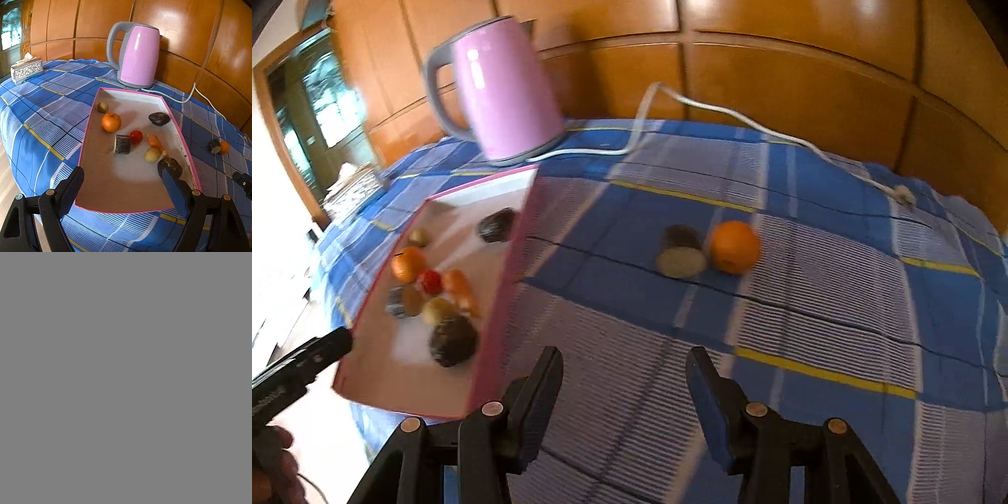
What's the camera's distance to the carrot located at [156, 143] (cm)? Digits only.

21.7

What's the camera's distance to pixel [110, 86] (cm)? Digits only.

40.5

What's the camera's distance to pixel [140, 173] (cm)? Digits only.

18.4

